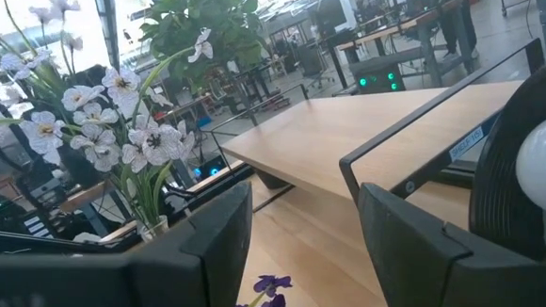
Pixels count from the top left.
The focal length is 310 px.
Depth to point x=406, y=164, please. (Unit: inches) Roughly is fine.
Answer:
about 9 inches
So how much further back is point x=218, y=44 than point x=309, y=271, then, in inches? Roughly is fine.
Answer:
about 9 inches
So which is further, point x=176, y=50 or point x=58, y=266?
Answer:
point x=176, y=50
Between point x=223, y=29 and point x=391, y=23, which is further from where the shot was taken?
Answer:
point x=391, y=23
Taking depth into account, what's the distance between point x=406, y=164 and point x=223, y=29, in inches? Roughly is fine.
Answer:
about 20 inches
